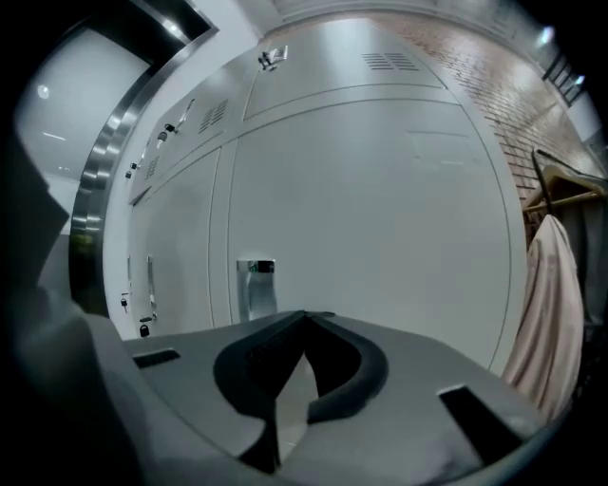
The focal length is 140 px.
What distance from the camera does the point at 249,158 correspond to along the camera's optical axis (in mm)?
145

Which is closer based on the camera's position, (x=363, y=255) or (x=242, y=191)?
(x=363, y=255)

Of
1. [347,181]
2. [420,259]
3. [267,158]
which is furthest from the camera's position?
[267,158]

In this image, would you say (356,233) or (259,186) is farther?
(259,186)

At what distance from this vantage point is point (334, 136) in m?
0.115

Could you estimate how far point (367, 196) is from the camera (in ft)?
0.342

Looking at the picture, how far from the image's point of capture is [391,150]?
0.098 m

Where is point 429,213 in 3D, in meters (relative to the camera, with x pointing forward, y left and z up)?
(0.088, -0.095, 0.022)

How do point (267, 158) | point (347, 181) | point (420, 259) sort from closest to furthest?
point (420, 259), point (347, 181), point (267, 158)

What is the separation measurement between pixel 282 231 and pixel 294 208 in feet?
0.075

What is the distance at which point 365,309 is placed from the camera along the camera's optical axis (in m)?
0.100

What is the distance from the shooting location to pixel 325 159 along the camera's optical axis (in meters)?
0.116

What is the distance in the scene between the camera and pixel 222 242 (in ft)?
0.485

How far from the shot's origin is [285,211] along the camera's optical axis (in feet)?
0.412

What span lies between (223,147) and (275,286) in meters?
0.196

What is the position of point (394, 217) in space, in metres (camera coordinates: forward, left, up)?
(0.097, -0.068, 0.018)

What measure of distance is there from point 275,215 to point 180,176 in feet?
0.751

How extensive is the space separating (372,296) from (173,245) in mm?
284

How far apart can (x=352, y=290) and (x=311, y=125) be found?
0.527 ft

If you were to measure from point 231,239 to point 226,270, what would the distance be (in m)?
0.034

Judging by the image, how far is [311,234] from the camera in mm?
117

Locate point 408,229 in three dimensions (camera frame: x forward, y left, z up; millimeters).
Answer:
(93, -78, 10)
